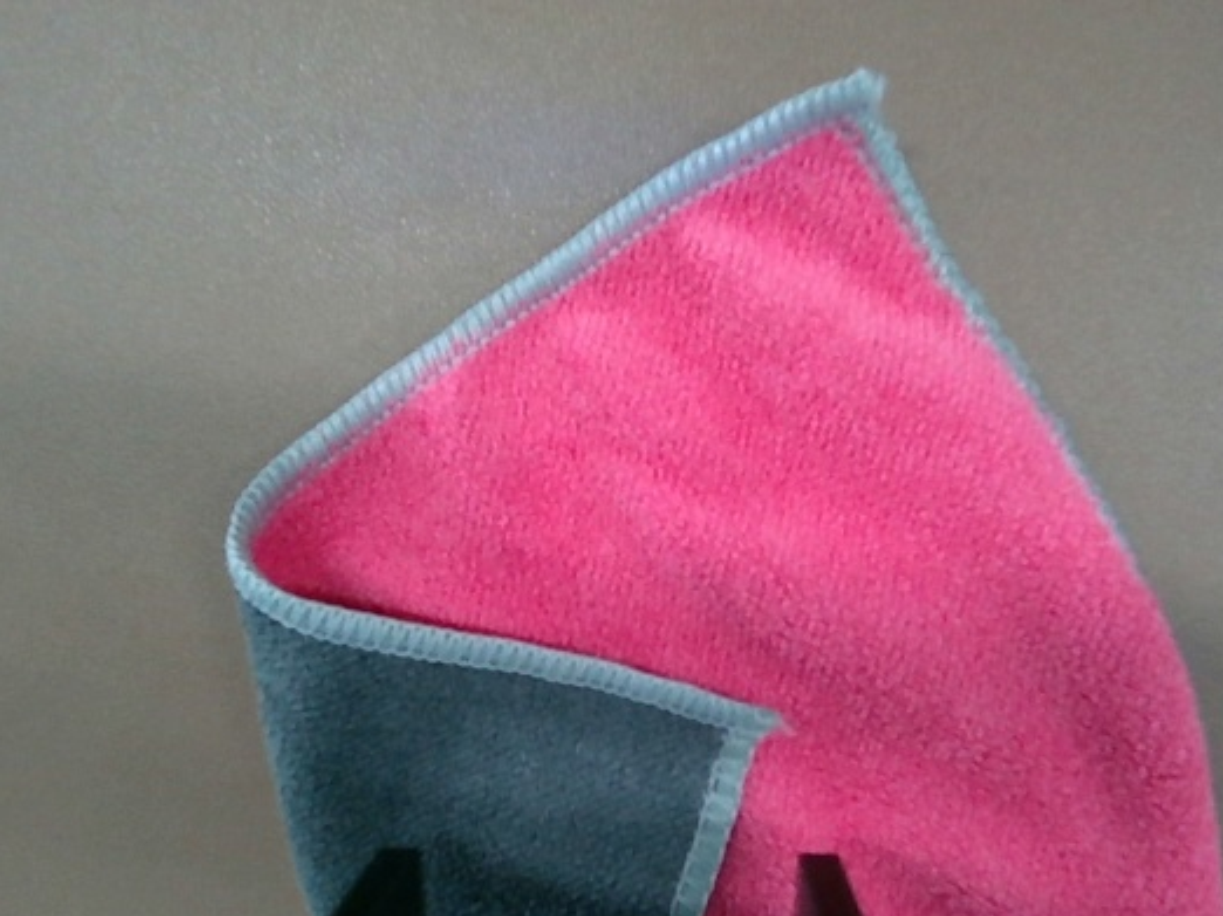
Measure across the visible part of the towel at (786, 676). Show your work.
True size ≈ 15.6 cm
Edges: (295, 858), (1128, 551)
Size in the image = √((1128 − 295)² + (858 − 551)²) = 888 px
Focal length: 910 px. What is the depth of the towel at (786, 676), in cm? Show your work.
Depth = focal length × true size / size in the image = 910 × 15.6 / 888 = 16.0 cm
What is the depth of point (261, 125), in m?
0.15
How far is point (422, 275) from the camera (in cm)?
15.2
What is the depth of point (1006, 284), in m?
0.15
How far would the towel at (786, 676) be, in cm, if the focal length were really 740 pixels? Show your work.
Depth = focal length × true size / size in the image = 740 × 15.6 / 888 = 13.0 cm
